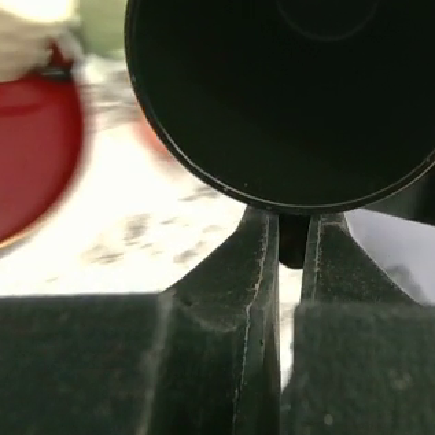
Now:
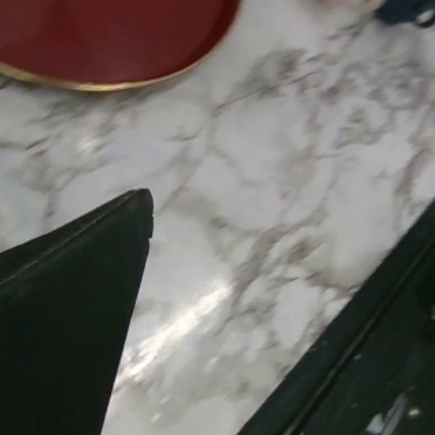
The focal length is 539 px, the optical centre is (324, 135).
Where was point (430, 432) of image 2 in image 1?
out of view
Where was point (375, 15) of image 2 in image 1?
hidden
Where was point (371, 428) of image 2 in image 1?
out of view
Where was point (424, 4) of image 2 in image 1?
hidden
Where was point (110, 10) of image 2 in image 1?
out of view
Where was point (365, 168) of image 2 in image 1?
hidden
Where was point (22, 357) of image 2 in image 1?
on the gripper
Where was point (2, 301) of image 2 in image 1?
on the gripper
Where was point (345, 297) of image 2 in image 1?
out of view
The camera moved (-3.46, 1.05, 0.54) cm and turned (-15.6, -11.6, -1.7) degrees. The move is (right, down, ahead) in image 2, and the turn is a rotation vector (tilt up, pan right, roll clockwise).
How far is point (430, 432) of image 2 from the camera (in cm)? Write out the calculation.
In image 1: out of view, so can't triangulate
Estimated depth ≈ 47.3 cm
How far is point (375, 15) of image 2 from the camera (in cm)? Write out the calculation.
In image 1: hidden, so can't triangulate
Estimated depth ≈ 63.0 cm
